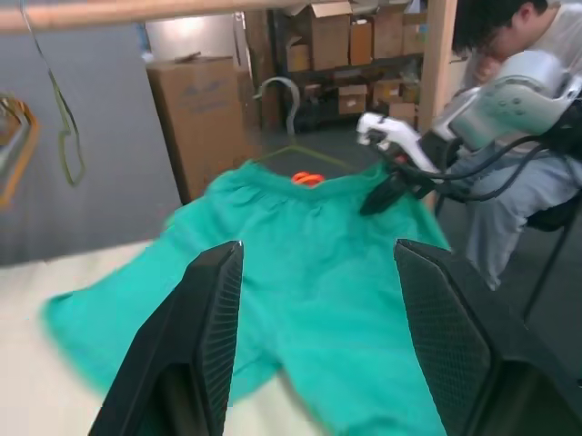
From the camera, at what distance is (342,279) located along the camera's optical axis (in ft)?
1.27

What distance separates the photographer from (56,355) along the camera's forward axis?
359mm

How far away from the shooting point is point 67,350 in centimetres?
36.3

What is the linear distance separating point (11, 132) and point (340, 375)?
22.31 inches

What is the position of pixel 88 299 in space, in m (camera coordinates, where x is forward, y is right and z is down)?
(0.412, -0.234, 0.094)

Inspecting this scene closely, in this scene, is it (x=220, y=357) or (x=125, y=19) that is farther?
(x=125, y=19)

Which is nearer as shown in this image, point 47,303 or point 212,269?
point 212,269

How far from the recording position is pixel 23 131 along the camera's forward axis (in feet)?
1.76

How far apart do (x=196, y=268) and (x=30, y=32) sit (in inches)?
20.05

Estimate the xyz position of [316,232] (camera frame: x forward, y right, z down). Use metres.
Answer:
(0.438, 0.031, 0.018)

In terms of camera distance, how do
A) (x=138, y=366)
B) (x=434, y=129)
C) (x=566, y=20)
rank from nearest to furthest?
(x=138, y=366) < (x=434, y=129) < (x=566, y=20)

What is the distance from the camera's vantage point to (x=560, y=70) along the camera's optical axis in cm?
33.3

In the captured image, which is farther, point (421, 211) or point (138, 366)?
point (421, 211)

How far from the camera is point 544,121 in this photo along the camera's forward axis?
33.6 centimetres

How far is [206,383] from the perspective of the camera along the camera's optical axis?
2.58 inches

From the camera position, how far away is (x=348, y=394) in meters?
0.28

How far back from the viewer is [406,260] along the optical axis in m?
0.10

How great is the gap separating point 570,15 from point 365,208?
103.5 centimetres

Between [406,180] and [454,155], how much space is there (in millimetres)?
64

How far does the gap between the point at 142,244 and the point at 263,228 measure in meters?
0.20

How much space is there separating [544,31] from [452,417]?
1.29 meters

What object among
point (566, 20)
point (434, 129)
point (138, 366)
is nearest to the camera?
point (138, 366)

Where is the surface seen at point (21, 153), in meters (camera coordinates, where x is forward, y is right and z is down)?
(0.515, -0.392, -0.095)
